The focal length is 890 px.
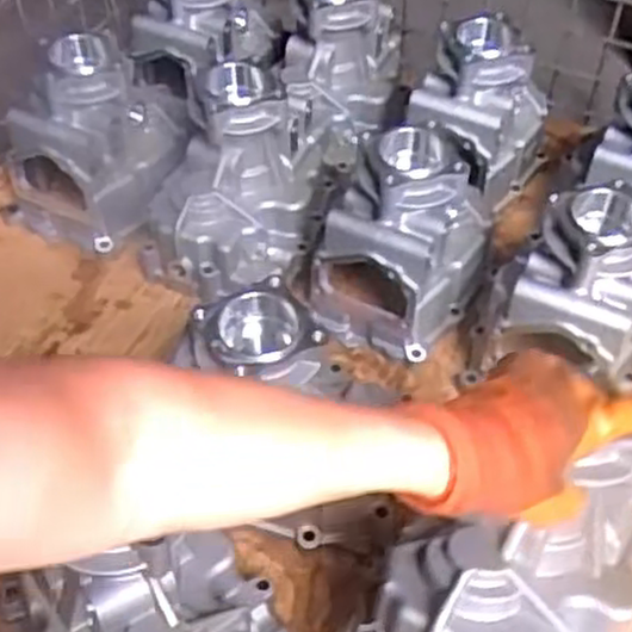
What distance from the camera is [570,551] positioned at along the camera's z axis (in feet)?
1.964

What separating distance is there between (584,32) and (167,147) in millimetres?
549

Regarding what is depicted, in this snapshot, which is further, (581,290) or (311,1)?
(311,1)

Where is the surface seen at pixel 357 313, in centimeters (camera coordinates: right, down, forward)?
(4.4, -0.3, 95.1)

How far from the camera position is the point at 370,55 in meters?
1.142

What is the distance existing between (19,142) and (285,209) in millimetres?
297

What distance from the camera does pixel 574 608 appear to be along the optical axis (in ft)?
1.938

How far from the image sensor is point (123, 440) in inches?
13.75

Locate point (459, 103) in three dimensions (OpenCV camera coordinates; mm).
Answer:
(163, -241, 1016)

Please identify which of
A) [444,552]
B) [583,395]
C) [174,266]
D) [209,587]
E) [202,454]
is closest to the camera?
[202,454]

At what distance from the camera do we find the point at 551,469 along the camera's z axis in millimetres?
480

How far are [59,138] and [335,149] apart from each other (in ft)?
1.143

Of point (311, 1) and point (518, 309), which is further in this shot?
point (311, 1)

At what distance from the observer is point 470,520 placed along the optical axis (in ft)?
1.951

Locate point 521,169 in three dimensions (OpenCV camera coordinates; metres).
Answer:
(0.261, -0.185, 1.131)

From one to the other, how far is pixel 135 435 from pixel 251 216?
64.3 cm

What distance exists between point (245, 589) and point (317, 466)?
345 mm

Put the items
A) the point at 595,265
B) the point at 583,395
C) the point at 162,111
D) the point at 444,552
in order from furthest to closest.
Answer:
the point at 162,111 > the point at 595,265 > the point at 444,552 > the point at 583,395

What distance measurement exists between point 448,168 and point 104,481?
59.6 cm

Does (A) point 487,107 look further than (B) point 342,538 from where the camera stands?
Yes

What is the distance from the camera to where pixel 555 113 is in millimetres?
1215

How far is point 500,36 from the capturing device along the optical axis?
1066 millimetres

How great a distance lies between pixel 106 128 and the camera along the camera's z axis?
0.977 meters
